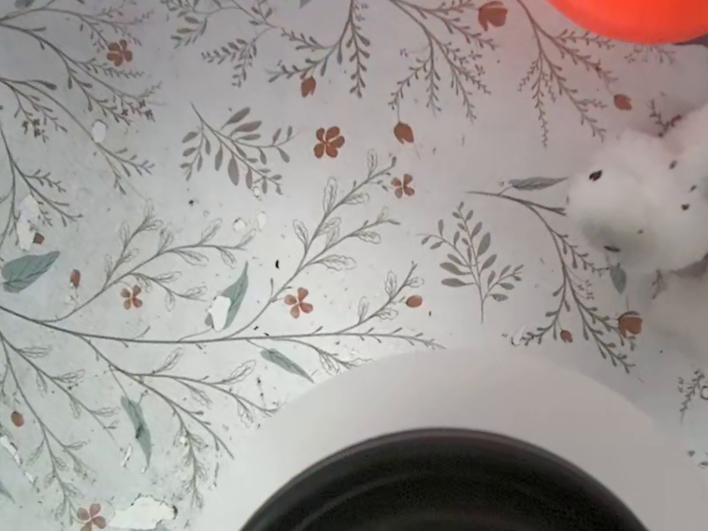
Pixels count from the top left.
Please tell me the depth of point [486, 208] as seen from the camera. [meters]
0.313 m
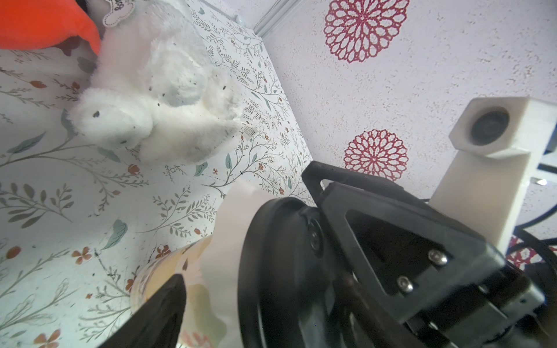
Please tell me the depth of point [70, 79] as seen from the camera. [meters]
0.199 m
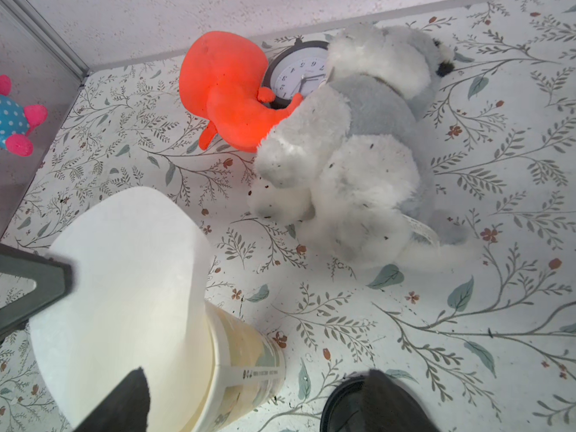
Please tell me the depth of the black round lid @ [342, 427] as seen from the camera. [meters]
0.235 m
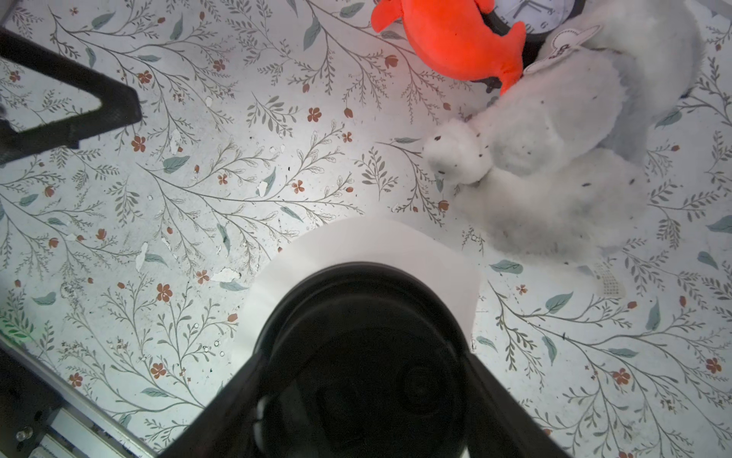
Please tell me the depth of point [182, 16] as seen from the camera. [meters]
0.310 m
